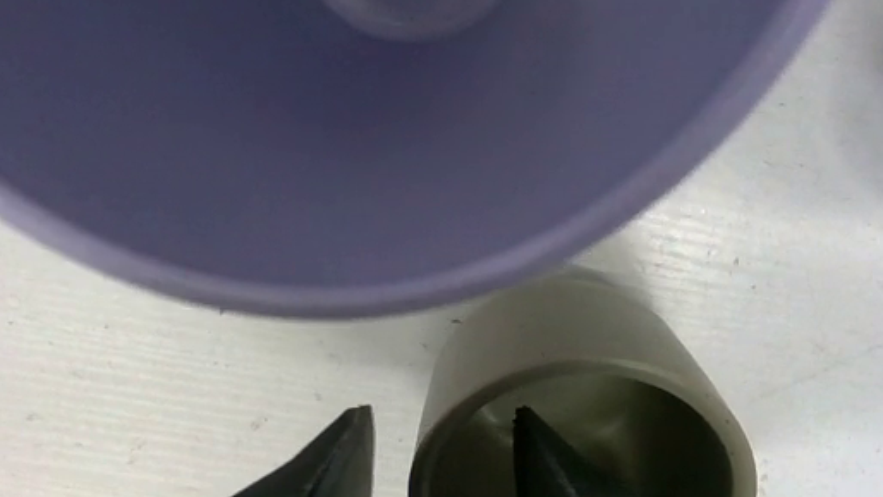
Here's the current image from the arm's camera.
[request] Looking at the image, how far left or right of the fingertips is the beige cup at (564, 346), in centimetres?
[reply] right by 2.3 centimetres
